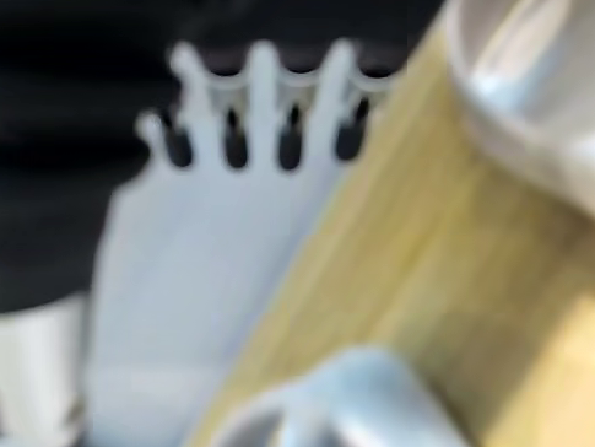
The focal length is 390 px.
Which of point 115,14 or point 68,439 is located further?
point 68,439

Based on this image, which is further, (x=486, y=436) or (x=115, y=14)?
(x=486, y=436)

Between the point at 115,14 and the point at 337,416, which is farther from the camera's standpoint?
the point at 337,416

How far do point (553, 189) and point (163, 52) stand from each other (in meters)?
0.158

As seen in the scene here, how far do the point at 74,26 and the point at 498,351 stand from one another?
0.616 ft

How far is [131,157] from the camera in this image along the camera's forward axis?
6.3 cm

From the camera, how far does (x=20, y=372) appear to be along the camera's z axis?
8.3cm

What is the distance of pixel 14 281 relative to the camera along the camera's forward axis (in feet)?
0.226

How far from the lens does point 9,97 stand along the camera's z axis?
4.9cm

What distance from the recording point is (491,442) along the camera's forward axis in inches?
6.53

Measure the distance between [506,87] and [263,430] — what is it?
0.651 feet

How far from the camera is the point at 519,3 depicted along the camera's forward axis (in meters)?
0.180

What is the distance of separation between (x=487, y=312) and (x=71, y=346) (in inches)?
6.54

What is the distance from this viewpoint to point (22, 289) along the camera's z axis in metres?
0.071

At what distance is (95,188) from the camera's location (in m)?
0.062

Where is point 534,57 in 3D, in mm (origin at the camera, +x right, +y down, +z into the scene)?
(104, -73, 181)

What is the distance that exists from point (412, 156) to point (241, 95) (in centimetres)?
13.1

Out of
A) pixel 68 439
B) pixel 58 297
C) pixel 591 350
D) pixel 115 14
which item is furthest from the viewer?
pixel 591 350

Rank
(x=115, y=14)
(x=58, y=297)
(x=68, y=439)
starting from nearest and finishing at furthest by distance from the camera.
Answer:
(x=115, y=14) → (x=58, y=297) → (x=68, y=439)

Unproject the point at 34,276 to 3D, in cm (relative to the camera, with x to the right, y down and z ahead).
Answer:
(-5.0, 1.0, 7.0)

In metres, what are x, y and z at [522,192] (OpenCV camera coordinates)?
(0.098, -0.014, 0.179)

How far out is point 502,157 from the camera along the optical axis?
0.574ft

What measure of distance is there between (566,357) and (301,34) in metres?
0.160
